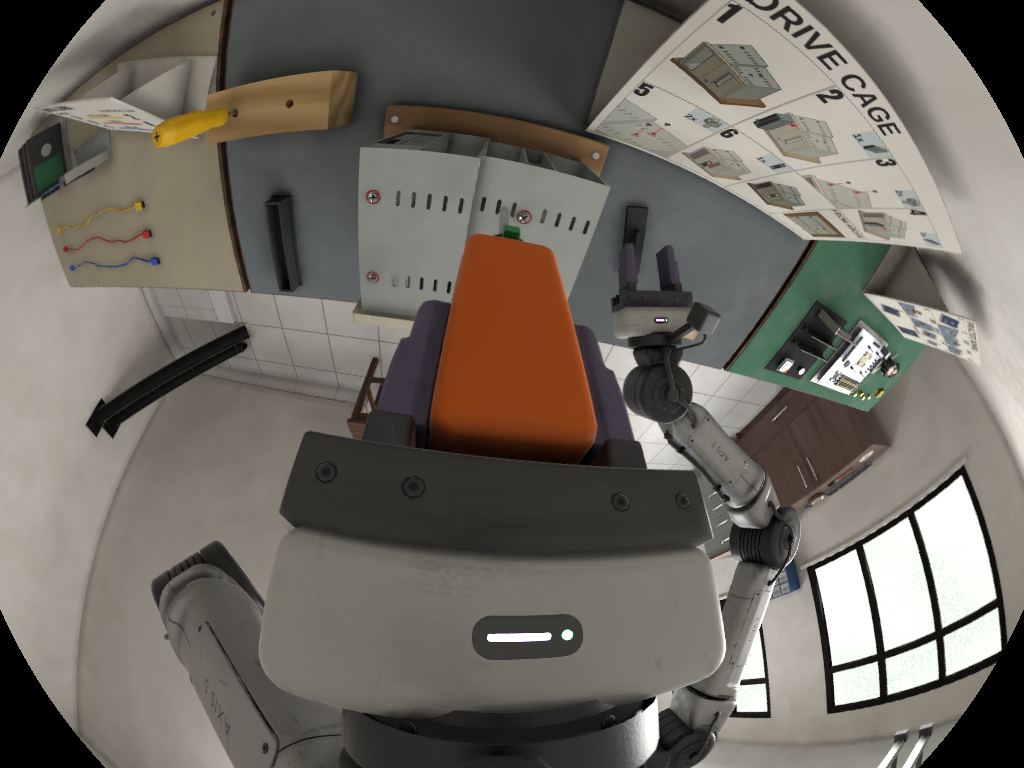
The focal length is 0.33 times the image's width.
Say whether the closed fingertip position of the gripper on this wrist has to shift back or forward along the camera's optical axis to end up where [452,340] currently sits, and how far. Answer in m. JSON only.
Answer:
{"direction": "back", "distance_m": 0.041}

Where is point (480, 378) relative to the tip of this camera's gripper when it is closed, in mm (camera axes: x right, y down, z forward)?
(-3, 12, -50)

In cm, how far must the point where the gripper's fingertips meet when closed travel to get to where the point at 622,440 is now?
6.3

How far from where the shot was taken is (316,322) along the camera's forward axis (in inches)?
60.83

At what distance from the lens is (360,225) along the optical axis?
0.808 feet

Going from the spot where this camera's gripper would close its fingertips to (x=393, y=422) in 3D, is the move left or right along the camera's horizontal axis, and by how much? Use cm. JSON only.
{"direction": "left", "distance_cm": 2.3}

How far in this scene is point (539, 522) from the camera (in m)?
0.061

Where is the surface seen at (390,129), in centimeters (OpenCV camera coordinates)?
(-14.4, -30.2, 30.2)

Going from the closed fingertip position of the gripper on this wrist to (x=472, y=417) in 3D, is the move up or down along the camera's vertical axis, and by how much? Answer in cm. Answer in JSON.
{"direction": "down", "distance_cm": 2.1}

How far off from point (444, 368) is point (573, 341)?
0.133ft

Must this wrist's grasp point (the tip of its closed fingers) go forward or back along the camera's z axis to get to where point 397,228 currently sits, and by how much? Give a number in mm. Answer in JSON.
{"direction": "forward", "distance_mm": 121}

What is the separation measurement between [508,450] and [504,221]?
0.176m

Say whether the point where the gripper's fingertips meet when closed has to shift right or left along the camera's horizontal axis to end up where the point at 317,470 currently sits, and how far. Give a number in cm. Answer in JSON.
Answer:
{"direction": "left", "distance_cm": 3.4}

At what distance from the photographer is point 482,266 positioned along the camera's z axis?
0.391 ft

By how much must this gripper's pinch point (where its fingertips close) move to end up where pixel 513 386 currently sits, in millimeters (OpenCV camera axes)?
(4, 14, -49)

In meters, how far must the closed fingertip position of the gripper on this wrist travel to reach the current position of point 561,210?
0.189

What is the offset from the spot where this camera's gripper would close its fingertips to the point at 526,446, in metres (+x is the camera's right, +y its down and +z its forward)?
(0.008, 0.028, -0.053)

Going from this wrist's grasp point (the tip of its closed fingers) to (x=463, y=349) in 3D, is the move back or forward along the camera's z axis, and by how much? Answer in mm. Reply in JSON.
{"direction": "back", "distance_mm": 44}

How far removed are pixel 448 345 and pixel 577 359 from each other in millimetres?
37

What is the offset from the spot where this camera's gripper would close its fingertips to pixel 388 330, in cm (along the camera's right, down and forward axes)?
(-61.7, -25.6, 147.5)
